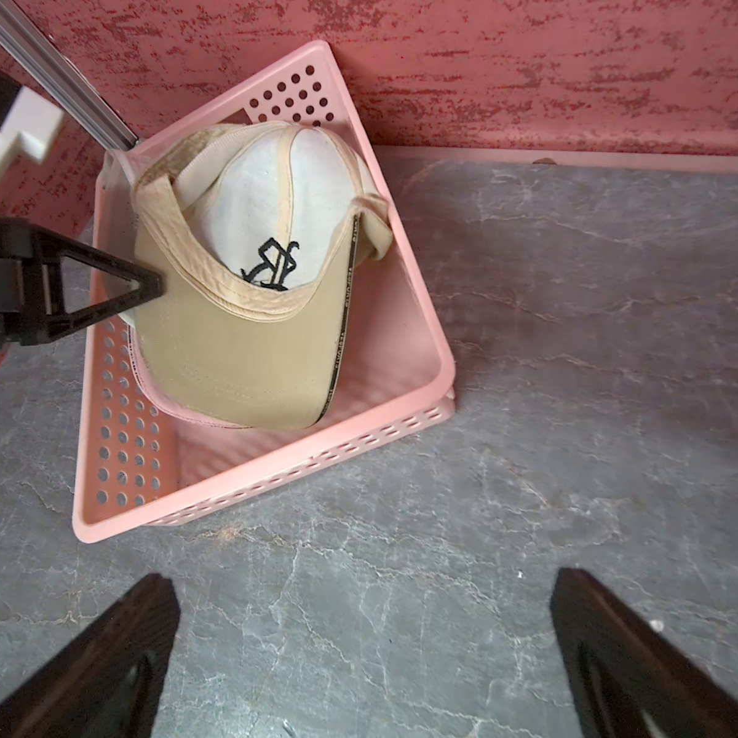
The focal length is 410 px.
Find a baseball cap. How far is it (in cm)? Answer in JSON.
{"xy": [257, 203], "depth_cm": 33.1}
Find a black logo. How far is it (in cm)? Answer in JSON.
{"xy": [277, 262], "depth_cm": 32.1}
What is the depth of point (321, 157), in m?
0.307
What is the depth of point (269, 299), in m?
0.309
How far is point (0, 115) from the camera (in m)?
0.229
